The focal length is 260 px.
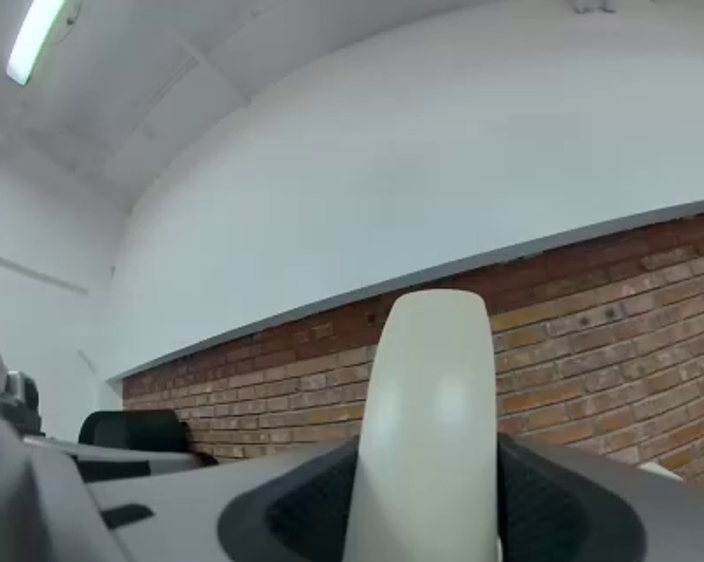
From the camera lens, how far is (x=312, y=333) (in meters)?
0.999

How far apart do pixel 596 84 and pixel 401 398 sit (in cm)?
130.2

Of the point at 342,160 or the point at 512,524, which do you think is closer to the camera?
the point at 512,524

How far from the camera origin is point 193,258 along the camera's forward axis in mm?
1324

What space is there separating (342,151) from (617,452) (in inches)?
54.36

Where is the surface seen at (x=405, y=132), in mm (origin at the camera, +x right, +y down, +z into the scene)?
(174, -562, 923)

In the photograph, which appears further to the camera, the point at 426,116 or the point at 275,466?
the point at 426,116

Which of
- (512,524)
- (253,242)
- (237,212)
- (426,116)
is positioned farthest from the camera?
(237,212)

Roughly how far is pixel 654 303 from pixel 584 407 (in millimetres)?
384

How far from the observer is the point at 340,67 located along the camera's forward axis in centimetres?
137.7

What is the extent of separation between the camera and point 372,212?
85.6 cm

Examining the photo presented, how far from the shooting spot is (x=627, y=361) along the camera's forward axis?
44.1 cm

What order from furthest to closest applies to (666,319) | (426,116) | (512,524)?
1. (426,116)
2. (666,319)
3. (512,524)

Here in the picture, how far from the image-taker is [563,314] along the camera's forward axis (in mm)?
583

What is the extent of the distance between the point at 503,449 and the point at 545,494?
3.0 cm

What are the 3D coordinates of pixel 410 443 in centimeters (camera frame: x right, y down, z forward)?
(1.9, 6.0, 8.5)

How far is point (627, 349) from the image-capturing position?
1.480 ft

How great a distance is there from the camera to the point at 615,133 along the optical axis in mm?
527

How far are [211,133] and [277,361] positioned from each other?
5.996 feet

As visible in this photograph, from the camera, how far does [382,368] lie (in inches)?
4.40

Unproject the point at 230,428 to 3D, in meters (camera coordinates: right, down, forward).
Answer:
(-0.571, 0.627, 1.086)

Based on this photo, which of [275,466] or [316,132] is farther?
[316,132]

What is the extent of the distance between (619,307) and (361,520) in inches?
33.56
